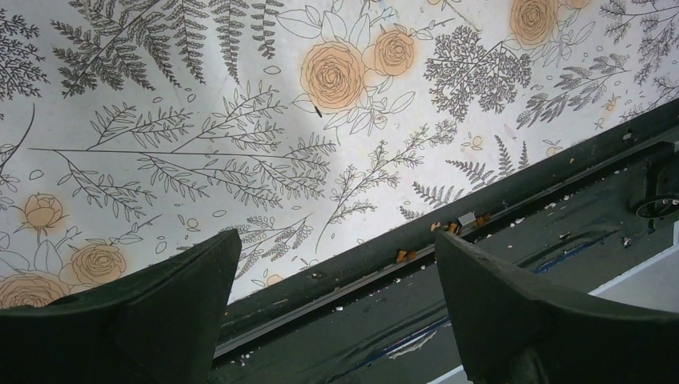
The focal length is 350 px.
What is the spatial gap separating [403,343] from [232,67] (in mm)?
242

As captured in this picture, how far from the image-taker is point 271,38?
0.187m

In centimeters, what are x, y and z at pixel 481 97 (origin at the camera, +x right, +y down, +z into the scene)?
(9.7, -6.8, 23.7)

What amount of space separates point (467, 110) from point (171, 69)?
0.185 meters

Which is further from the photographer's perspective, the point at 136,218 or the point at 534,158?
the point at 534,158

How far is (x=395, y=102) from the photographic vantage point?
0.220 m

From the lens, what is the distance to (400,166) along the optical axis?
0.236 metres

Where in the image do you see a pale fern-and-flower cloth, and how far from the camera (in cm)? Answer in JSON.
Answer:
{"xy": [200, 120], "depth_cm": 18.9}

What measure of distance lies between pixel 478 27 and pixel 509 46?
0.094 ft

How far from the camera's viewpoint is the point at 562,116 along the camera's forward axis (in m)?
0.264

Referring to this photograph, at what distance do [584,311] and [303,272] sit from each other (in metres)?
0.203

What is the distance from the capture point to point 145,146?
0.185 metres

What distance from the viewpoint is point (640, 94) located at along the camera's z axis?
282 mm

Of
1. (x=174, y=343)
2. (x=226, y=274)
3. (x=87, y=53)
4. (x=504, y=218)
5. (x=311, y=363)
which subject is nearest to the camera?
(x=174, y=343)

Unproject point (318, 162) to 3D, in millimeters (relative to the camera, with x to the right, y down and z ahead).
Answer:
(-14, -21, 217)

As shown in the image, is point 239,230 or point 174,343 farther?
point 239,230

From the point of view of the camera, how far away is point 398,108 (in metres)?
0.222

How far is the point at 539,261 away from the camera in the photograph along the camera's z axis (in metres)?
0.306

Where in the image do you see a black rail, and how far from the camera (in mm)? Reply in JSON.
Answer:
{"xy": [385, 273], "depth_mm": 273}
